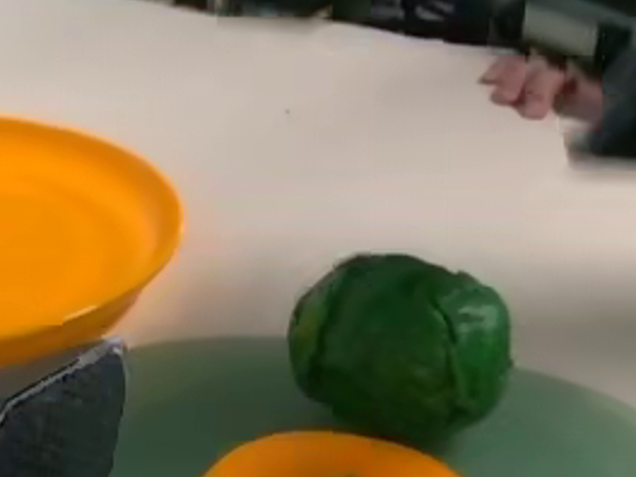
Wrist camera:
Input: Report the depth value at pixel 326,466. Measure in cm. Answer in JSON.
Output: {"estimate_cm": 18.7}
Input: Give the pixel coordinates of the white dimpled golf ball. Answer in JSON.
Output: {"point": null}
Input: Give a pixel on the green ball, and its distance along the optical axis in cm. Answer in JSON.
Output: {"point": [401, 345], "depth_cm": 25.3}
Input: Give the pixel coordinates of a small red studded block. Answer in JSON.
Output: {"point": null}
